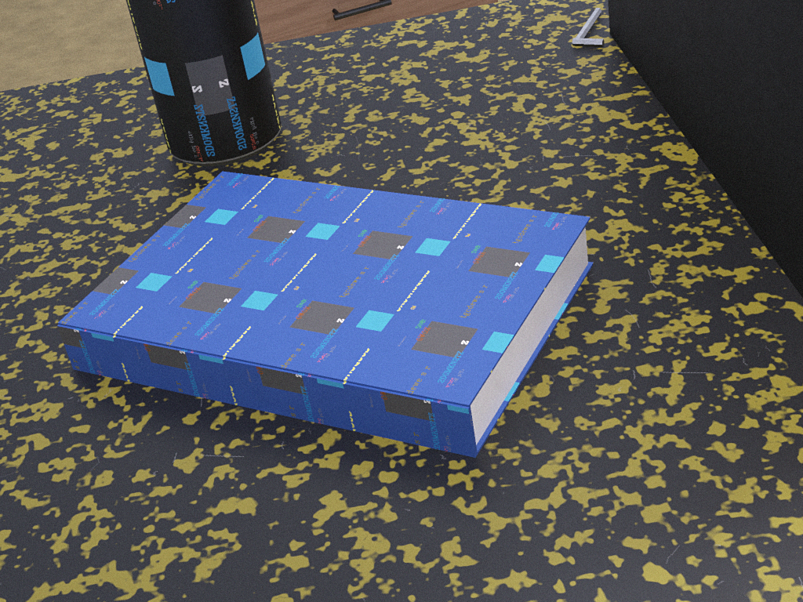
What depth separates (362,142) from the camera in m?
0.705

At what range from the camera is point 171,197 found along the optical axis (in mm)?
684

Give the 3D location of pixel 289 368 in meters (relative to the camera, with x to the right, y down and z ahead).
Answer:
(-0.044, 0.026, 0.502)

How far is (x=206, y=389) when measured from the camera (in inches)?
20.93

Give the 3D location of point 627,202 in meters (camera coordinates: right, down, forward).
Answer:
(0.109, -0.047, 0.614)

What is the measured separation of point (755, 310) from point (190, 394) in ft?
0.786

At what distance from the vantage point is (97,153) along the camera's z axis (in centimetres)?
74.2

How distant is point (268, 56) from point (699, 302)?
0.387 metres

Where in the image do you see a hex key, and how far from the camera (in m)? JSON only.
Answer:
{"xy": [585, 30], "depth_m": 0.774}

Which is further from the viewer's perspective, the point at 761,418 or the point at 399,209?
the point at 399,209

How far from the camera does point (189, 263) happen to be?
57.7 centimetres

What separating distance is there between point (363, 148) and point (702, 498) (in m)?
0.320

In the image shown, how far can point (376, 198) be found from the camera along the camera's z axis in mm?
601

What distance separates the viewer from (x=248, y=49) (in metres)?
0.680

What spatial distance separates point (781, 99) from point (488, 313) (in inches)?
5.72

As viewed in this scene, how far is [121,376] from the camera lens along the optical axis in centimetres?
55.3

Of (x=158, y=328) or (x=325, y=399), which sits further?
(x=158, y=328)

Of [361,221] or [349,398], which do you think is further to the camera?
[361,221]
